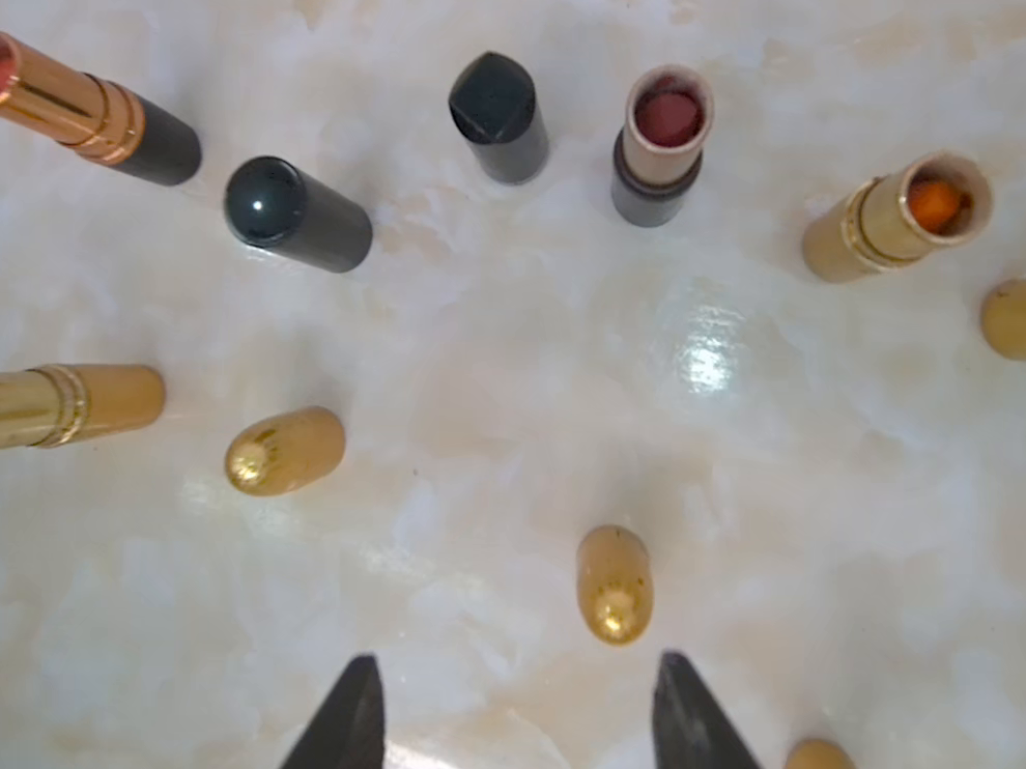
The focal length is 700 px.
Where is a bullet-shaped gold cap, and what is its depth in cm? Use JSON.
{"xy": [286, 448], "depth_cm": 16.8}
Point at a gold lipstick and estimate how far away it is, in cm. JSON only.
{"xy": [58, 404], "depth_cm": 16.6}
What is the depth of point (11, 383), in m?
0.16
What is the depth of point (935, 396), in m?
0.17
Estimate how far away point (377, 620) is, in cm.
18.6
